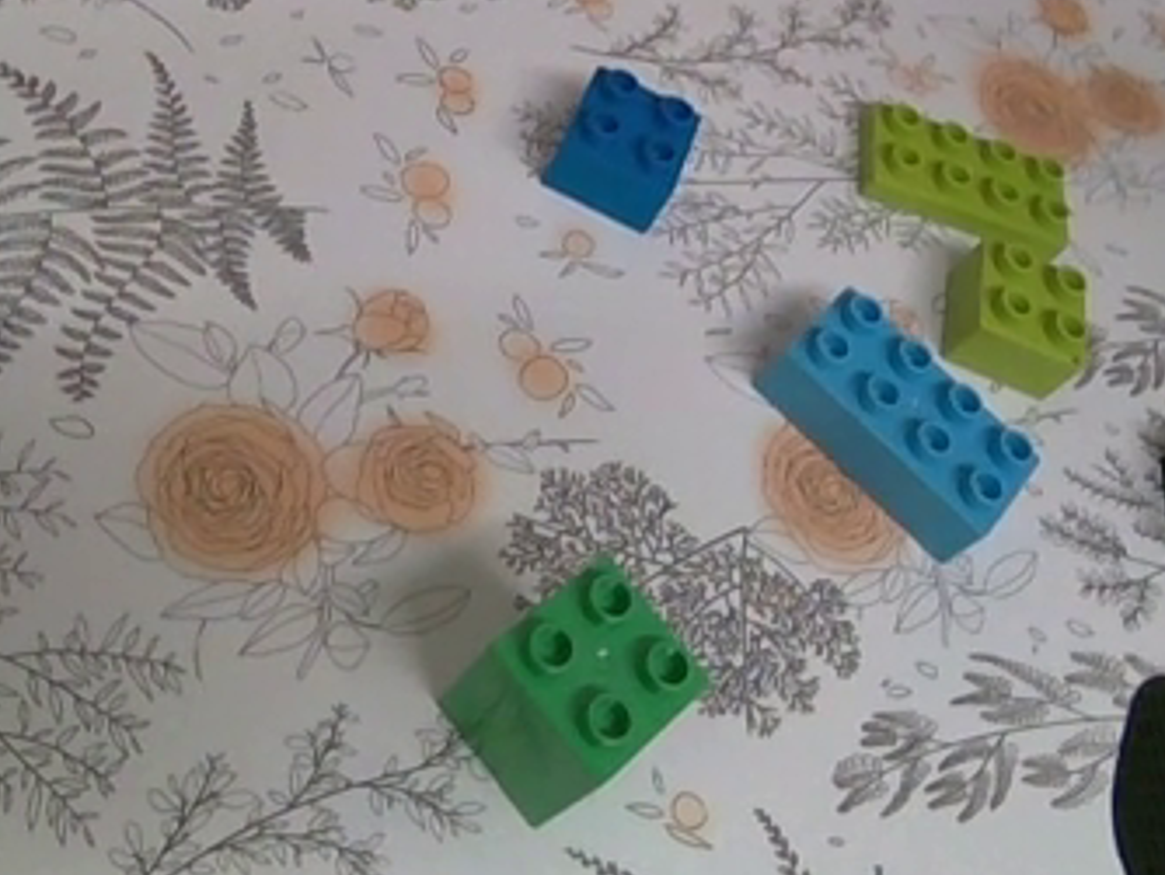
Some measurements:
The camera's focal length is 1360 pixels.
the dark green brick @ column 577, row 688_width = 31 millimetres.
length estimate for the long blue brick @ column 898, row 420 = 63 millimetres.
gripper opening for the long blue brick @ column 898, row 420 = 35 millimetres.
